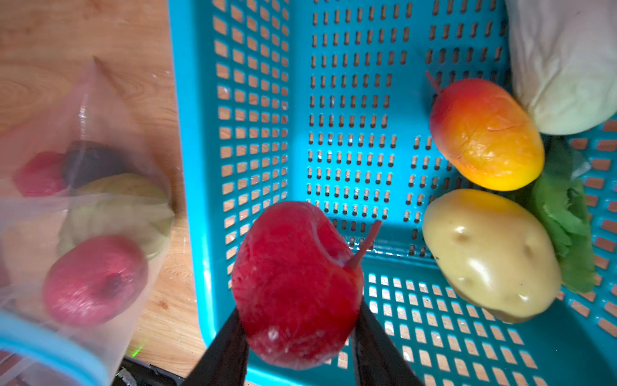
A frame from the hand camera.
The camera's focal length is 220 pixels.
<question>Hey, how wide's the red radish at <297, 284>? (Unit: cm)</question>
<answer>4.8 cm</answer>
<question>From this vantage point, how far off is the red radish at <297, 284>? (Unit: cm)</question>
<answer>7.1 cm</answer>
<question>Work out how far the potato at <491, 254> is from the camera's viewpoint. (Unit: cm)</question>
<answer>13.8 cm</answer>
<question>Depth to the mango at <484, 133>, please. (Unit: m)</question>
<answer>0.129 m</answer>
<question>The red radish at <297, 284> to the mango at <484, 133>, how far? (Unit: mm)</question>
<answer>139 mm</answer>
